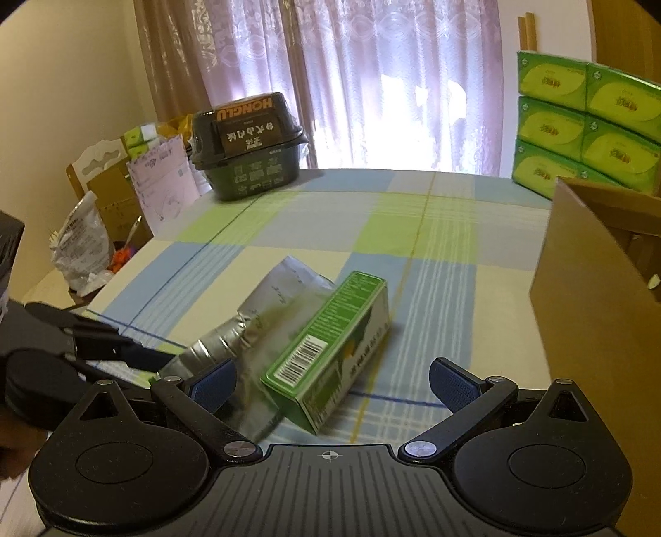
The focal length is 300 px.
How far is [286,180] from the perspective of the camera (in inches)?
21.33

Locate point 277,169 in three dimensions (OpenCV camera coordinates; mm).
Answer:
(-92, -207, 517)

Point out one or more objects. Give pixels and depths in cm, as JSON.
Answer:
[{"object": "cardboard box", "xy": [586, 290], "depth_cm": 14.8}, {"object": "green carton", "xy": [330, 343], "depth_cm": 19.3}]

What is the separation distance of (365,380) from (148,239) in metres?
1.080

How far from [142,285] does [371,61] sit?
1.248m

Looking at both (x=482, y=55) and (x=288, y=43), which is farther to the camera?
(x=288, y=43)

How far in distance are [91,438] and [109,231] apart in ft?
4.175

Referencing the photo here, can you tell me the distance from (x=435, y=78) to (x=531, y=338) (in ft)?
4.035

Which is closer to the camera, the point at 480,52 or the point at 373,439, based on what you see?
the point at 373,439

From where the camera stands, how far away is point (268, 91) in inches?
47.21

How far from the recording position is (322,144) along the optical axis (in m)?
1.349

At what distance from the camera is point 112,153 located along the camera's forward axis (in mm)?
1081

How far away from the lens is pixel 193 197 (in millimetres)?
1252

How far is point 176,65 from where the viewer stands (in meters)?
1.215

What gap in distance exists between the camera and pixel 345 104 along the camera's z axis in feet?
3.937

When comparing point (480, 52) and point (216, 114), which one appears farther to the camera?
point (480, 52)

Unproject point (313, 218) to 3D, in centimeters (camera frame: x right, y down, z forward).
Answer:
(-2.2, -9.7, 43.7)

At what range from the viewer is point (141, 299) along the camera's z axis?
345 mm
